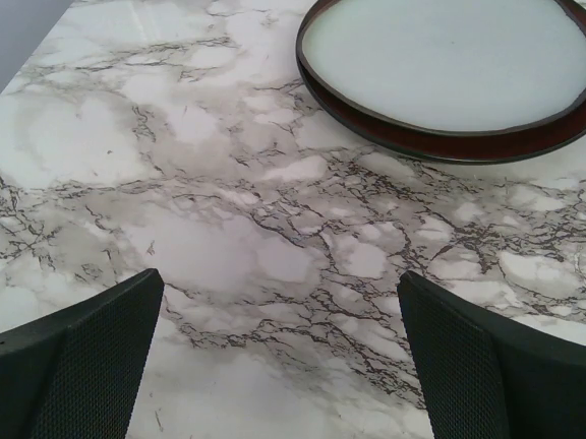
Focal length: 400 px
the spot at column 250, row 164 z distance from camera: 0.255 m
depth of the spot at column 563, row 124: 0.229 m
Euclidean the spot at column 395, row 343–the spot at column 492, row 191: 0.112 m
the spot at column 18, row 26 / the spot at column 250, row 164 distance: 0.268 m
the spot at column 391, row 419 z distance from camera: 0.175 m
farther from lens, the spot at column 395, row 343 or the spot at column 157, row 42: The spot at column 157, row 42
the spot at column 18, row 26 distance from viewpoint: 0.345 m
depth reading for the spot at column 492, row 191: 0.237 m
